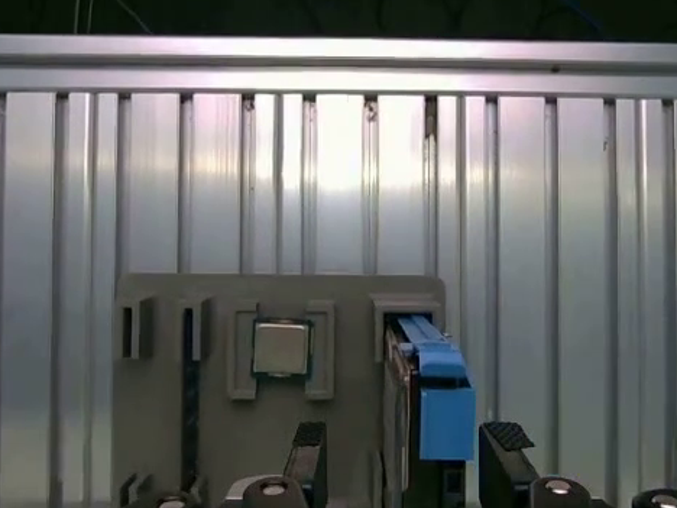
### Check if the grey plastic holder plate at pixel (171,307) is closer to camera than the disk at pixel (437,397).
Nope.

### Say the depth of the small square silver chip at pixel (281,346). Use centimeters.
I'd estimate 35.5 centimeters.

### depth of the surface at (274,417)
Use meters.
The surface at (274,417) sits about 0.367 meters away.

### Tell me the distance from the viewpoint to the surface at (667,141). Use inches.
Around 14.6 inches.

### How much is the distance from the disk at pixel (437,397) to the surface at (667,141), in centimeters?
About 27.6 centimeters.

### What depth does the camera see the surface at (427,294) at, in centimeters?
36.7 centimeters or so.

